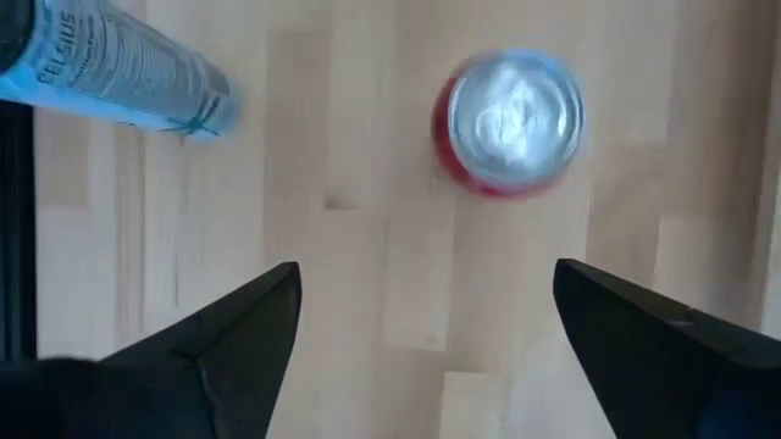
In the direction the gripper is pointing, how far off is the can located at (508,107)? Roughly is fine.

68 millimeters.

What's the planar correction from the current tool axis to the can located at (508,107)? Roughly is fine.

Right: 37 millimeters / up: 43 millimeters.

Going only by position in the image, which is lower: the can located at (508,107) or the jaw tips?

The jaw tips.

